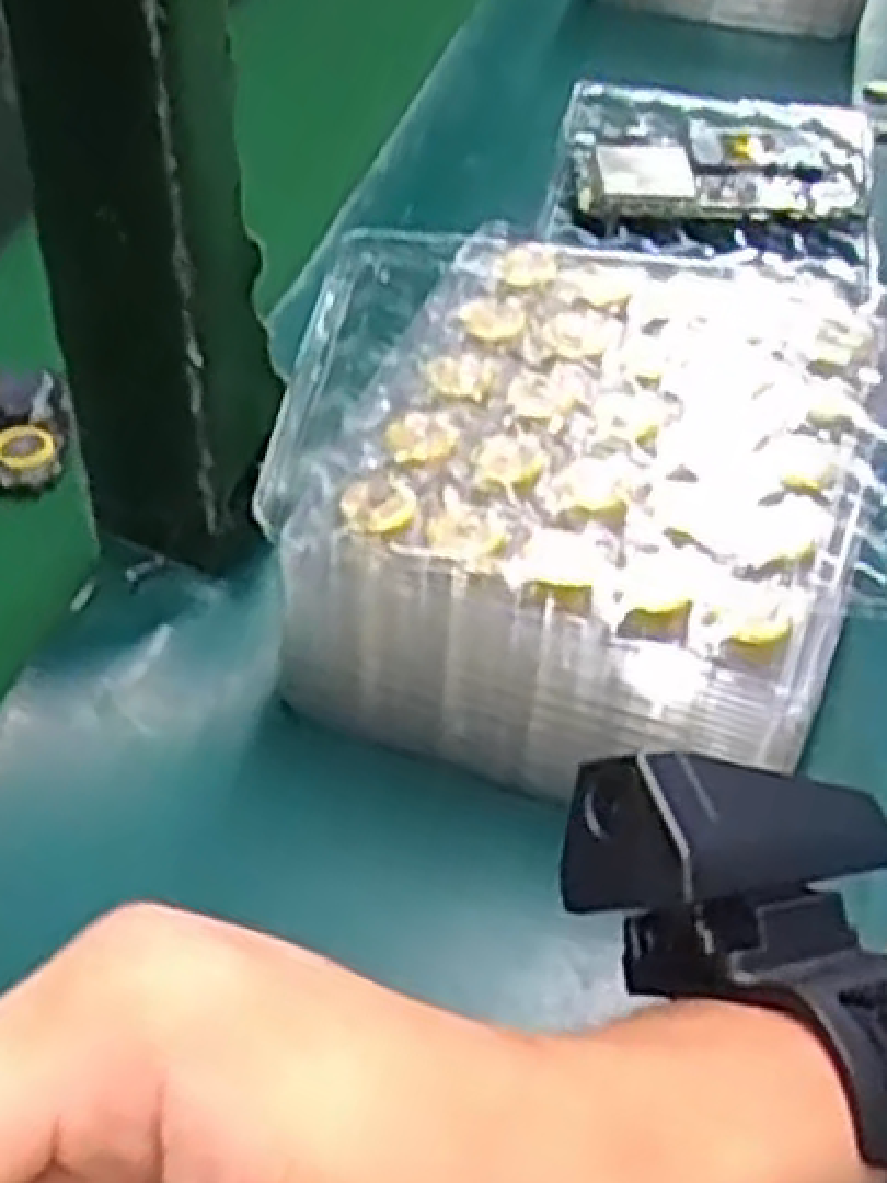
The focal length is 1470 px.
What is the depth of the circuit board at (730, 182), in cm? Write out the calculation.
Endpoints: (576, 185), (862, 185)
Real span: about 12.4 cm
Span in the image = 862 - 576 = 286 px
Depth = focal length * real span / span in the image = 1470 * 12.4 / 286 = 63.7 cm
